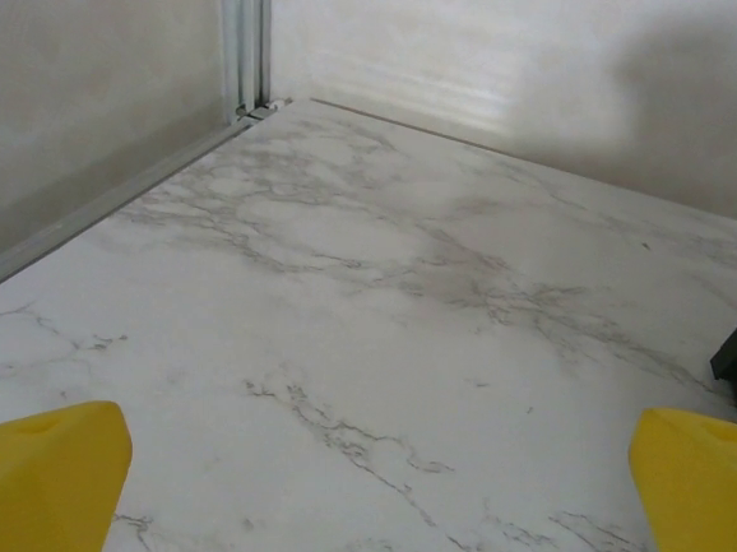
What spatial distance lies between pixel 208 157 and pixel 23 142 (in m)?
0.119

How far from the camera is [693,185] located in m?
0.430

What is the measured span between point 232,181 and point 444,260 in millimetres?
164

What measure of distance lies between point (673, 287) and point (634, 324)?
2.46 inches

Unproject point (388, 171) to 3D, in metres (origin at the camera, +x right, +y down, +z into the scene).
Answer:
(0.016, -0.085, 0.405)

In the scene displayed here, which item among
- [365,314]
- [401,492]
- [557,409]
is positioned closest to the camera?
[401,492]

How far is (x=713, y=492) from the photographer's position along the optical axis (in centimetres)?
7.2

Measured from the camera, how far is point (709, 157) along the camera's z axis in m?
0.412

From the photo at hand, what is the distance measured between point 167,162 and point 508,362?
0.996 feet

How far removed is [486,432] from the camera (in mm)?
223

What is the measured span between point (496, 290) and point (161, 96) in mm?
321

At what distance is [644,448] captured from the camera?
90mm

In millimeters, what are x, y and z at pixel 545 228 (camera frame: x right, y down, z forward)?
(130, -35, 366)

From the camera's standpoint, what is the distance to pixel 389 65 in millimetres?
471

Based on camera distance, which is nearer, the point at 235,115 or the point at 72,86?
the point at 72,86

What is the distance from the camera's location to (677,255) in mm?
360

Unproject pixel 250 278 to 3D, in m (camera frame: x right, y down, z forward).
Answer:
(-0.067, 0.001, 0.284)

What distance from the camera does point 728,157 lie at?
0.407 metres

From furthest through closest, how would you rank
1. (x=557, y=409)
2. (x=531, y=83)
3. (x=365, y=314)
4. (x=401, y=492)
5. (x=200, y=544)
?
(x=531, y=83), (x=365, y=314), (x=557, y=409), (x=401, y=492), (x=200, y=544)

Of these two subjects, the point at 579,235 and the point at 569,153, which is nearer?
the point at 579,235

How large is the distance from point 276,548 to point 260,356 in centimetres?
9.0

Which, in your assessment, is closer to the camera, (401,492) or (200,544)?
(200,544)

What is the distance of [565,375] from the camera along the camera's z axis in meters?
0.256
